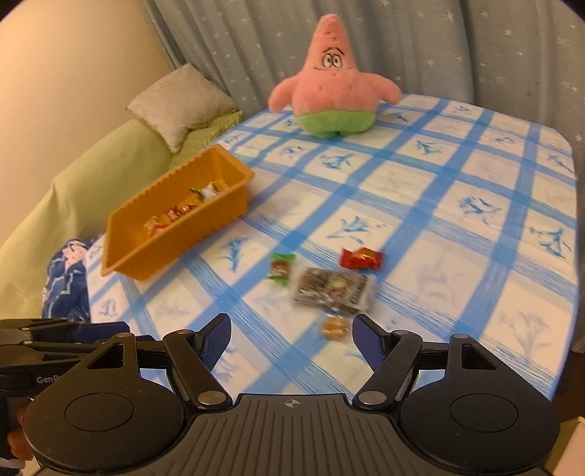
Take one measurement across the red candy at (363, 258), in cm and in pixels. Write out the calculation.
Real size ~ 4.5 cm
Edges: (340, 258), (382, 258)
Apparent size = 382 - 340 = 42 px
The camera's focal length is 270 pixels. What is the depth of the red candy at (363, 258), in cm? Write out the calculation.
Depth = focal length * real size / apparent size = 270 * 4.5 / 42 = 28.9 cm
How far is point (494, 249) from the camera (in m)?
0.25
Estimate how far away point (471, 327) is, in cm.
20.9
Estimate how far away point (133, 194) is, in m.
1.26
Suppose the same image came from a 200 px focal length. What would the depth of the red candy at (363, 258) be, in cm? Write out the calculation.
Depth = focal length * real size / apparent size = 200 * 4.5 / 42 = 21.4 cm
